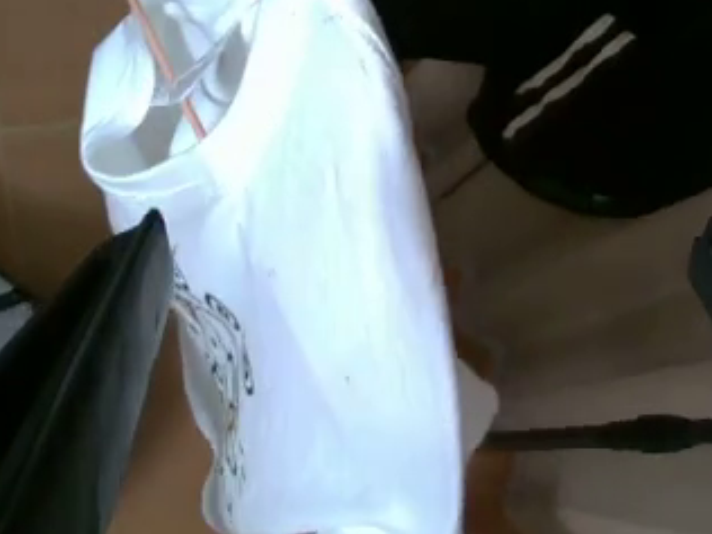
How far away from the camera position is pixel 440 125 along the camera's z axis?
4.319 feet

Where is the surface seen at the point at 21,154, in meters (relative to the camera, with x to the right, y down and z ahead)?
(-0.548, -0.184, 1.206)

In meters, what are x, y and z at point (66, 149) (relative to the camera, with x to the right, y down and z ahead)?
(-0.486, -0.197, 1.238)

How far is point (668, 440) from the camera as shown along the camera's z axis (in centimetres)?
59.0

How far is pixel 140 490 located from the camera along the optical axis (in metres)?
1.154

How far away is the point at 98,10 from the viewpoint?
130.6 cm

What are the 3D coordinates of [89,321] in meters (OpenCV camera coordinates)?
(-0.042, 0.009, 0.115)

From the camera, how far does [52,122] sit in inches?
48.74

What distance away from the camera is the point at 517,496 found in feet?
4.335

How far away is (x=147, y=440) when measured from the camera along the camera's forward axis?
3.876 ft

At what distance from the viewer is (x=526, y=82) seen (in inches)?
25.00

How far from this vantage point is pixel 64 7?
1.284m
